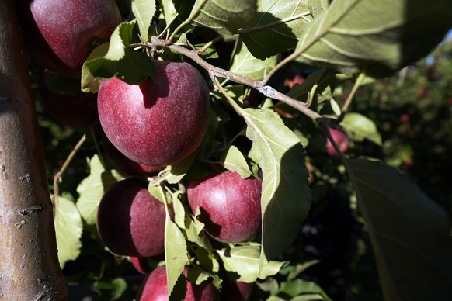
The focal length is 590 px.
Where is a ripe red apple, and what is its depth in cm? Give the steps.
Pixel: (156, 114)
Endpoints: (102, 128), (209, 101)
Size in pixels = √((209 − 102)² + (128 − 101)²) = 110 px
Real size ≈ 7.6 cm
Distance = focal length × real size ÷ size in pixels = 590 × 7.6 ÷ 110 = 40.8 cm
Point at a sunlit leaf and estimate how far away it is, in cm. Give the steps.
Pixel: (278, 181)
Endpoints: (270, 110), (284, 248)
Size in pixels = √((284 − 270)² + (248 − 110)²) = 139 px
Real size ≈ 9.6 cm
Distance = focal length × real size ÷ size in pixels = 590 × 9.6 ÷ 139 = 40.7 cm
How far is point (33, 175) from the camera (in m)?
0.422
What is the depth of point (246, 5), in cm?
36.6
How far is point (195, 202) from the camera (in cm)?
50.1
